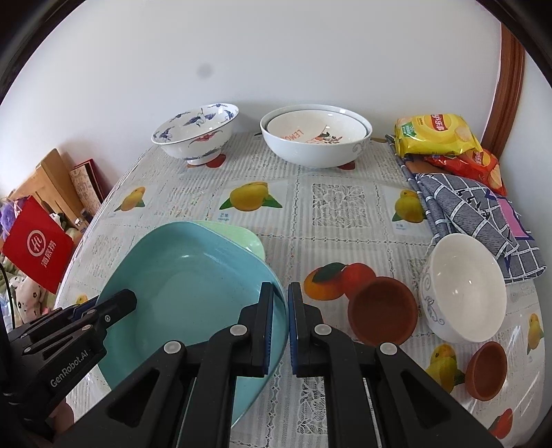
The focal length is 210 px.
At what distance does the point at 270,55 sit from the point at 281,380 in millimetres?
530

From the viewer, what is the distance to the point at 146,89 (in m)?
0.361

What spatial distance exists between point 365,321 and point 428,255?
140 millimetres

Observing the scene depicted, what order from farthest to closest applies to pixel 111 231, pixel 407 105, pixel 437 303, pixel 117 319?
1. pixel 407 105
2. pixel 111 231
3. pixel 437 303
4. pixel 117 319

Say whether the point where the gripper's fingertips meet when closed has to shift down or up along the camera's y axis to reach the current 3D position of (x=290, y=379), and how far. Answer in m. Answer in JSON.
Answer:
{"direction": "down", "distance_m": 0.098}

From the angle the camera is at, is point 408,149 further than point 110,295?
Yes

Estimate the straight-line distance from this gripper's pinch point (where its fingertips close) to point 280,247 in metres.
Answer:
0.127

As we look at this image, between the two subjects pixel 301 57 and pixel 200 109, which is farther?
pixel 200 109

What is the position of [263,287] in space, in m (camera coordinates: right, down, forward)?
(-0.009, 0.029, 0.114)

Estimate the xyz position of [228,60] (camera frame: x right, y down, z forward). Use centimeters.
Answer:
(-11.2, -37.3, 33.1)

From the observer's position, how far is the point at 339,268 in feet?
0.761

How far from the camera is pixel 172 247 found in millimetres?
160

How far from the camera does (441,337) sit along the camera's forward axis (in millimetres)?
144

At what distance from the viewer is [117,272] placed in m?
0.133

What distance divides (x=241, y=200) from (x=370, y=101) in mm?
366

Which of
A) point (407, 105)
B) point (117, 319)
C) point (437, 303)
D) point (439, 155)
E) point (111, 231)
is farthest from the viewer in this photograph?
point (407, 105)

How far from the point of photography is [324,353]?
0.226ft

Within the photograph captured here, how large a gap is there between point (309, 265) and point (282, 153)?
18.1 cm

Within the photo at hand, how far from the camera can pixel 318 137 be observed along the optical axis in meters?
0.393

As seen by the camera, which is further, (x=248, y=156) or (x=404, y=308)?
(x=248, y=156)

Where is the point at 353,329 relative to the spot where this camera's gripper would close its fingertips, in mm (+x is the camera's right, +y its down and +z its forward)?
(63, 46, 36)

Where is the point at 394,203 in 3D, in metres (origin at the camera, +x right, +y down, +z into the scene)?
(0.173, -0.048, 0.286)

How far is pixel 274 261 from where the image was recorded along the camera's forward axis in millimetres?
244

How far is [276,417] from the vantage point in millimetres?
141

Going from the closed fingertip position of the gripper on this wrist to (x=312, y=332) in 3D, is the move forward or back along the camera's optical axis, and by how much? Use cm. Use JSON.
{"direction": "back", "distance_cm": 5.3}

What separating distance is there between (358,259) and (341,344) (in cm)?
18.4

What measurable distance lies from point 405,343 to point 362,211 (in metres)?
0.186
